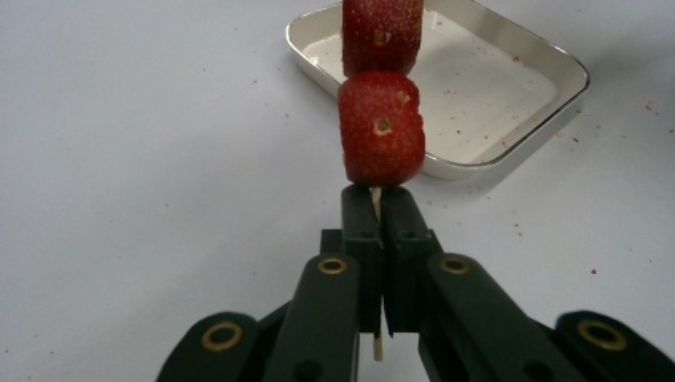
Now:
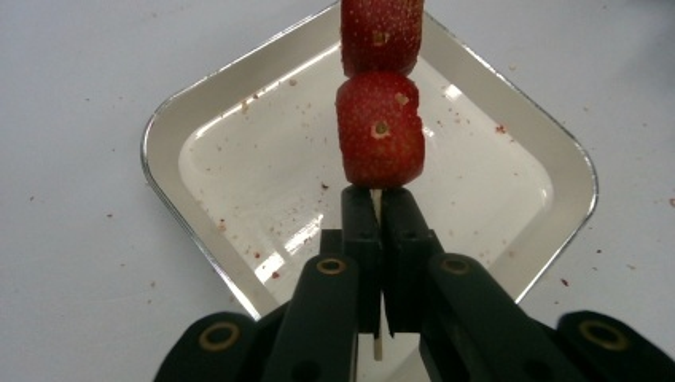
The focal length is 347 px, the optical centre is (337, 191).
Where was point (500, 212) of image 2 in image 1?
[523, 99]
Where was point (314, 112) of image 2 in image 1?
hidden
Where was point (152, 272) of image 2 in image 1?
[286, 110]
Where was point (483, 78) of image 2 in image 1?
[500, 27]
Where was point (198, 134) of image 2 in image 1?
[311, 46]
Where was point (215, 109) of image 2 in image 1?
[323, 33]
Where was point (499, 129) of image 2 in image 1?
[513, 59]
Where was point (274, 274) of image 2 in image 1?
hidden
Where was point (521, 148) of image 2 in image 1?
[532, 70]
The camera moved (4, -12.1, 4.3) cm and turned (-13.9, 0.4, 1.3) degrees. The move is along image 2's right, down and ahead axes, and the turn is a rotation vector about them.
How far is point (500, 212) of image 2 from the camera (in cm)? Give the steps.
Same point in image 1: (523, 99)
Lens distortion: small
With the camera's turn undone = (523, 99) rotated by (13.9, -0.4, -1.3) degrees = (536, -4)
Shift in y = -4 − 212 = -216 px
Pixels from centre = -4 − 191 = -195 px
Depth = (focal length × move down − pixels from centre × move ahead) / shift = (347 × (-12.1) − (-195) × 4.3) / (-216) = (-4198.7 − (-838.5)) / (-216) = -3360.2 / (-216) = 15.6 cm
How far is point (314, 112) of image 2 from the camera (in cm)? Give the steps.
Same point in image 1: hidden, so can't triangulate
Depth by eye ≈ 16.4 cm
